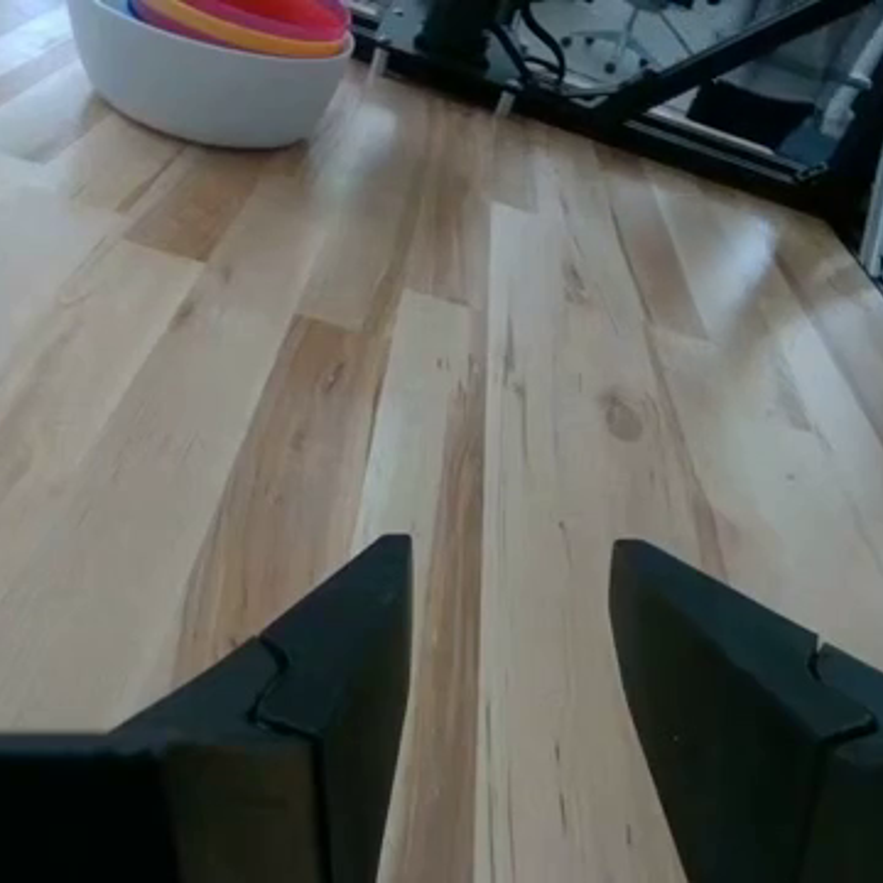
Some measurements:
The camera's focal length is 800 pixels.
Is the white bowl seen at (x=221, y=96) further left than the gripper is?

Yes

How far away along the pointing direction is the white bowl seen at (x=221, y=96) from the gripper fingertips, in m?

0.360

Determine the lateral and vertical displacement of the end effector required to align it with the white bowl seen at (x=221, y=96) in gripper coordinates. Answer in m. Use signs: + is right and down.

[-0.131, -0.090]

